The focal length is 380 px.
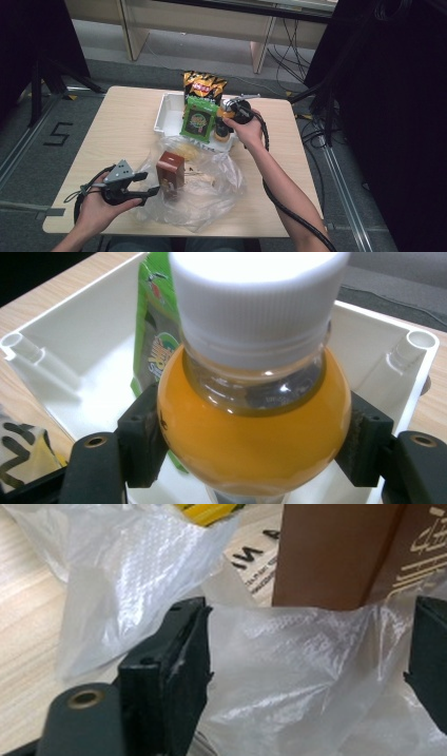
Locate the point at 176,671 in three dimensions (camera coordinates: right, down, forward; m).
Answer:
(-0.009, 0.008, 0.076)

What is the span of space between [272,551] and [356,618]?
14.8cm

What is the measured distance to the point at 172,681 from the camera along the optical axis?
0.075 meters

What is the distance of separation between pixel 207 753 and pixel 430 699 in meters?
0.112

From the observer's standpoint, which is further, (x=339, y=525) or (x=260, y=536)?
(x=260, y=536)

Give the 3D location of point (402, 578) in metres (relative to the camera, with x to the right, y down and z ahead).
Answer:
(0.051, -0.015, 0.101)

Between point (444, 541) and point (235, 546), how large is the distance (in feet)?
0.547

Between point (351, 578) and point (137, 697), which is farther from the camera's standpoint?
point (351, 578)

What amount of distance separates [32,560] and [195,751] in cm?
15.6

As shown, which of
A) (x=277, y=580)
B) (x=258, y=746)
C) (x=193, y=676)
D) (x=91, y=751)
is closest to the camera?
(x=91, y=751)

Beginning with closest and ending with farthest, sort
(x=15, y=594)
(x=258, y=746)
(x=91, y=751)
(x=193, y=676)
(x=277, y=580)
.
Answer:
(x=91, y=751)
(x=193, y=676)
(x=258, y=746)
(x=277, y=580)
(x=15, y=594)

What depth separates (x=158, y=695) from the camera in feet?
0.234

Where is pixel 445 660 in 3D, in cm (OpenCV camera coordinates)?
(4.7, 0.7, 7.5)

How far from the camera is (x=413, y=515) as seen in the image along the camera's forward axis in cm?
7.9

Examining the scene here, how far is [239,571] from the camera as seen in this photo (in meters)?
0.236

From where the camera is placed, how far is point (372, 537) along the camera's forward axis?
91 mm

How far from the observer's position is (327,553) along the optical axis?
11.5 cm

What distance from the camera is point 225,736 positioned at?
11.8cm

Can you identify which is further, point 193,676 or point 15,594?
point 15,594

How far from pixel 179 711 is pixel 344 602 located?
62 millimetres

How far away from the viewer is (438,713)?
8.1 cm

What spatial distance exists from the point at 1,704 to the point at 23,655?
0.026 metres

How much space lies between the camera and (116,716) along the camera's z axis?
65mm
